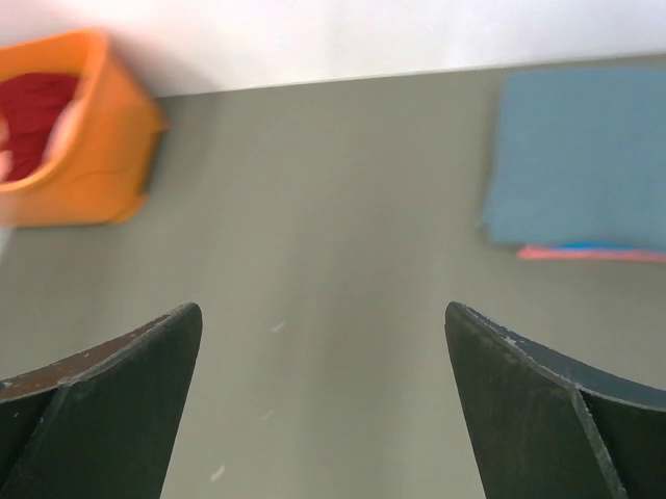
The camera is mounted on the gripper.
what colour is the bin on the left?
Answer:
orange
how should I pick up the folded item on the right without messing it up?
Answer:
Slide one jaw under the folded stack, pinch the layers together and lift slowly while keeping it level.
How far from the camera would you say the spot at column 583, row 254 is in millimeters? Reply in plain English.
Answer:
446 mm from the camera.
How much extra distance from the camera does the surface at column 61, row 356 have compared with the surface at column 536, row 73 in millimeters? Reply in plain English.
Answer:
Just about 87 mm.
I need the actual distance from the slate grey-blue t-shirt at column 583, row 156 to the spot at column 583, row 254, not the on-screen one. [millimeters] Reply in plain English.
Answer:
~115 mm
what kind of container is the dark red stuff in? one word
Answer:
bin
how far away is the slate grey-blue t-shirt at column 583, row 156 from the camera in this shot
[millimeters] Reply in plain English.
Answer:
It's 465 mm away.
